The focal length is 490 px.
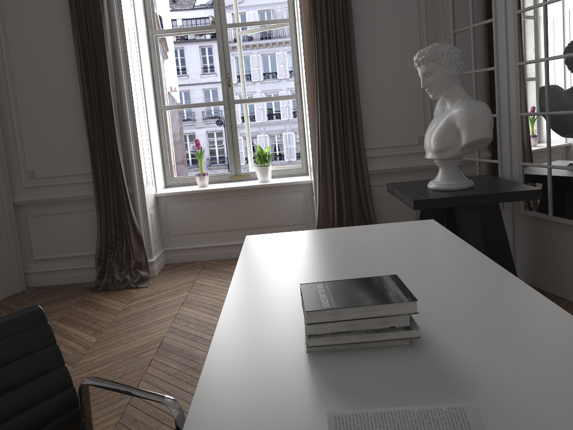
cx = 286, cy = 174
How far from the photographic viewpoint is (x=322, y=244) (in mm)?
2076

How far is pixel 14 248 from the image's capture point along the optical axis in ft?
13.9

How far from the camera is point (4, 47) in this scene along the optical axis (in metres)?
4.17

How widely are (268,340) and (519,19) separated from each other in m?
2.91

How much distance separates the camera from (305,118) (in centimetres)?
463

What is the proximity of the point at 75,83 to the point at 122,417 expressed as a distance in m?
2.91

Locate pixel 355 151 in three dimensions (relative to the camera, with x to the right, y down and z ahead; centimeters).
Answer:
(58, -20, 419)

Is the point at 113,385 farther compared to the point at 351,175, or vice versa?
the point at 351,175

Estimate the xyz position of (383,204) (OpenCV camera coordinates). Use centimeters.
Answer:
(85, 26, 434)

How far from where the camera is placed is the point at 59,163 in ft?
14.1

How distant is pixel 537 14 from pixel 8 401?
331 centimetres

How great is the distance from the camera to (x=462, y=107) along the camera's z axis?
292 centimetres

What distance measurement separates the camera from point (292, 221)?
4.71 meters

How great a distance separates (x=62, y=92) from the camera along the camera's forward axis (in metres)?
4.22

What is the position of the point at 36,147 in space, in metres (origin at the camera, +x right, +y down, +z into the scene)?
(-2.16, -0.24, 4.28)

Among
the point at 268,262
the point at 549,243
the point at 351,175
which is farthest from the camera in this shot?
the point at 351,175

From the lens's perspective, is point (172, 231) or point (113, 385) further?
point (172, 231)

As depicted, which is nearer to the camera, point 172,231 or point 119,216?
point 119,216

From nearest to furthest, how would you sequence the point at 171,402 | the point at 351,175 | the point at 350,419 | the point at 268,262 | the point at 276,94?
1. the point at 350,419
2. the point at 171,402
3. the point at 268,262
4. the point at 351,175
5. the point at 276,94

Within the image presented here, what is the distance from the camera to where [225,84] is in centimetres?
487

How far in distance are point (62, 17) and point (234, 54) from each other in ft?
12.2

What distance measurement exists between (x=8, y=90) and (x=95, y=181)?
109cm

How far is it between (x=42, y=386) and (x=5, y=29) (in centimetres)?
398
